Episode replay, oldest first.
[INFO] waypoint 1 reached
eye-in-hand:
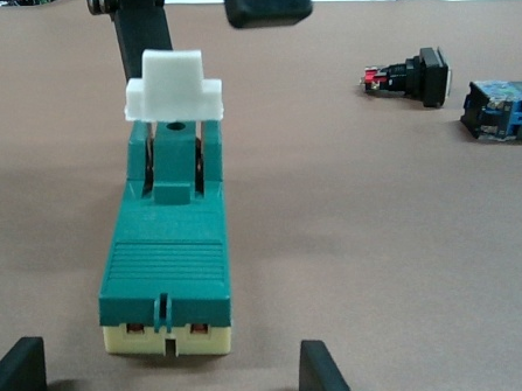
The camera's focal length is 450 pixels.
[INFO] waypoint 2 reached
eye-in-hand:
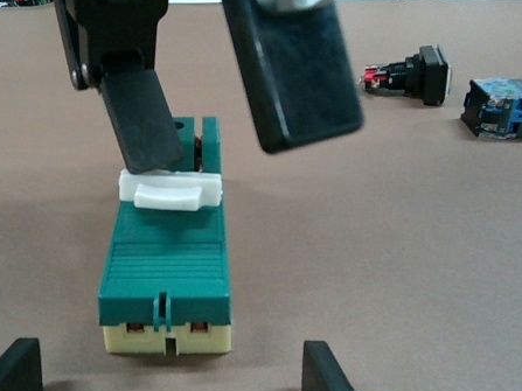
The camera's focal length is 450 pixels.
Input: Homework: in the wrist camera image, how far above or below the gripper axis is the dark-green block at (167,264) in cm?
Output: up by 4.0
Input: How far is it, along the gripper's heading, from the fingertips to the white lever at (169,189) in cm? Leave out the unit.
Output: 0.9
